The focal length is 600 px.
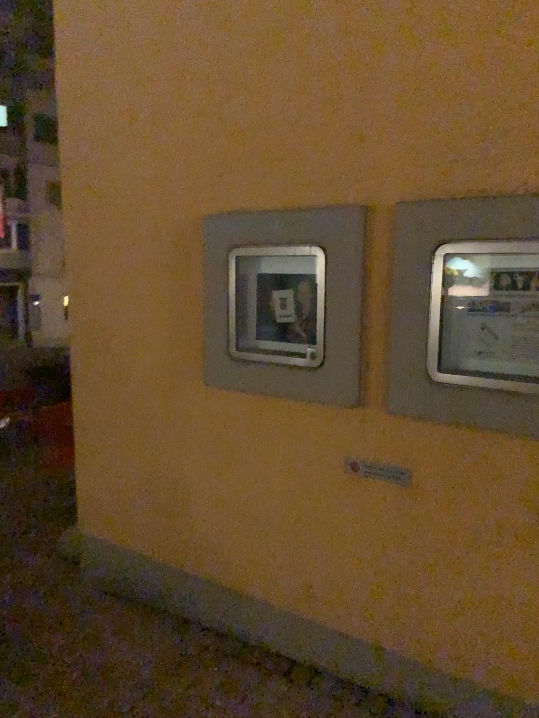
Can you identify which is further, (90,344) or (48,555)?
(48,555)

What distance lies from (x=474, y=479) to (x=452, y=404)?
264 mm

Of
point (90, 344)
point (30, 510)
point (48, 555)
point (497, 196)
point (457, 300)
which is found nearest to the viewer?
point (497, 196)

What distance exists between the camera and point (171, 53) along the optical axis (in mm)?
2463

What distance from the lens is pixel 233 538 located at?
8.40ft

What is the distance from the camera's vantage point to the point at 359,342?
82.7 inches

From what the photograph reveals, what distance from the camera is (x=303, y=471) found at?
7.60 feet

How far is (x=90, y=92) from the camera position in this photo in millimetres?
2770

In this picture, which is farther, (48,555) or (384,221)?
(48,555)

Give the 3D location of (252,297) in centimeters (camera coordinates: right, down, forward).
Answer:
(-6, -21, 240)

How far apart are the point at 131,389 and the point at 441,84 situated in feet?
5.96

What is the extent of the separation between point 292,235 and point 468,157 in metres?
0.64

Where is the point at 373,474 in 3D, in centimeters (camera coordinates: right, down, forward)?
(37, 44, 214)

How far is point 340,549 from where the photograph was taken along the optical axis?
2.26m

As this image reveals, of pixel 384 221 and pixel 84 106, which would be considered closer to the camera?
pixel 384 221

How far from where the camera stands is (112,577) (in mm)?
3045

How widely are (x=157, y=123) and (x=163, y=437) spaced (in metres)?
1.37

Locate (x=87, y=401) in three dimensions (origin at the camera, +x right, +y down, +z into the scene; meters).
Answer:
(-0.90, 0.25, 3.01)

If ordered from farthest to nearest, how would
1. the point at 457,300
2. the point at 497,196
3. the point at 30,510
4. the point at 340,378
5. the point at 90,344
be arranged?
the point at 30,510 → the point at 90,344 → the point at 340,378 → the point at 457,300 → the point at 497,196

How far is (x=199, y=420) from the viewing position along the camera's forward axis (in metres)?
2.60

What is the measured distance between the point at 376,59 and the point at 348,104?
0.53 ft

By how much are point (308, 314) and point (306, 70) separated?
86 cm

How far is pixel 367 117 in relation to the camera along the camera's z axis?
2.01 meters
